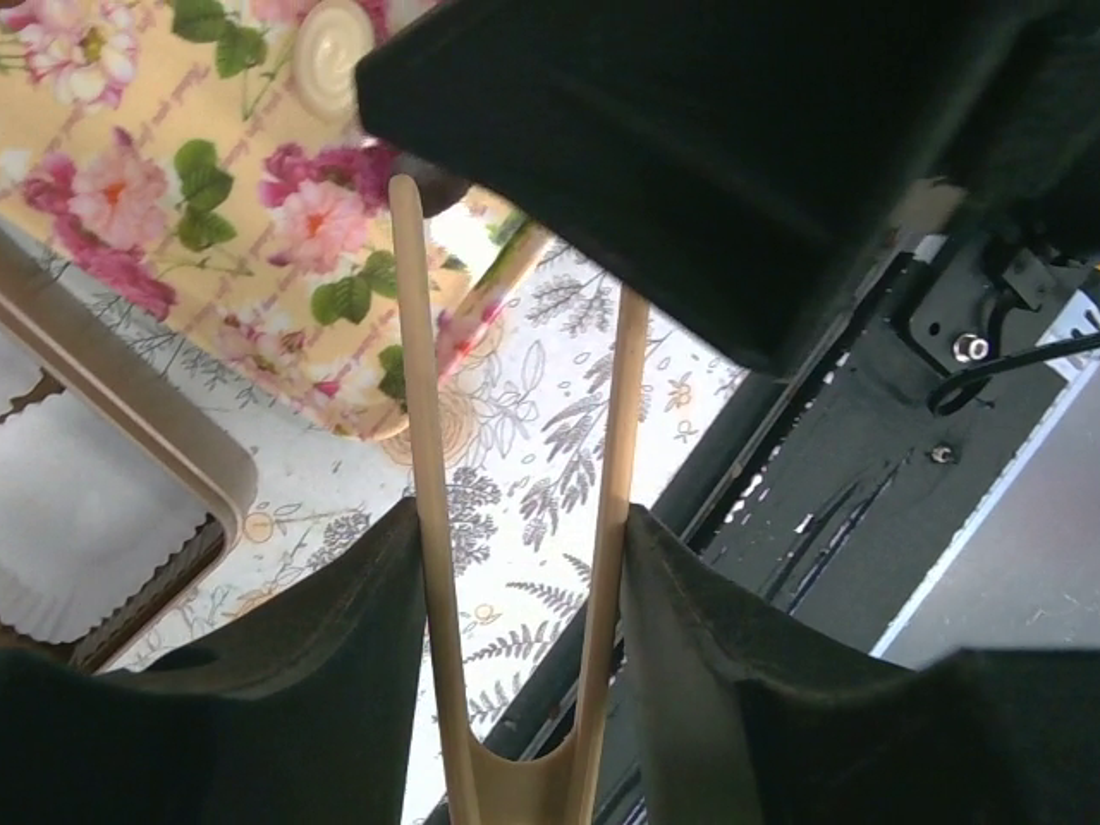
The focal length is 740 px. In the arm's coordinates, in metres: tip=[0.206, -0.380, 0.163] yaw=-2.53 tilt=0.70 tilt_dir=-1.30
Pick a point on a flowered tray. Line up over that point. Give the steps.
Flowered tray: at (126, 119)
Going straight down, the gripper lands at: (426, 385)
Gap right in the image ≈ -0.098 m
Gap up in the image ≈ 0.094 m
Image right, in the arm's axes = (cos(yaw), sin(yaw)) = (cos(-2.53), sin(-2.53)) = (-0.819, -0.574)
Image up, in the arm's axes = (-sin(yaw), cos(yaw)) = (0.574, -0.819)
Move = gap right · image right + gap up · image up = -0.098 · (-0.819, -0.574) + 0.094 · (0.574, -0.819) = (0.134, -0.021) m
Target = tip + move = (0.206, -0.380) + (0.134, -0.021) = (0.340, -0.401) m
Length of the move = √(0.134² + (-0.021)²) = 0.136 m
Lined up before the move (within 0.02 m)? 0.136 ≥ 0.02, so no
